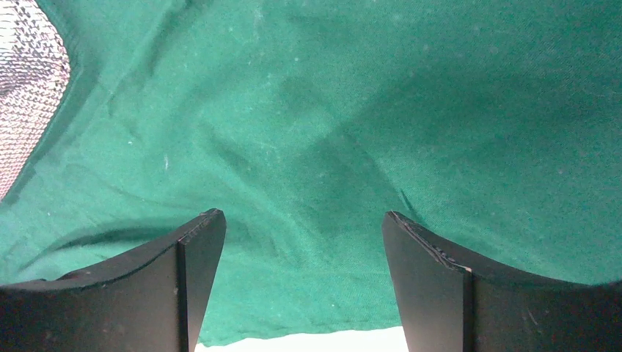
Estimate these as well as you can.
(1) How far does the arm still need to advance before the fingertips are even with the tray seen at (29, 81)?
Solution: approx. 0.154 m
(2) sideways offset the tray seen at (29, 81) vs gripper
Solution: 0.236 m left
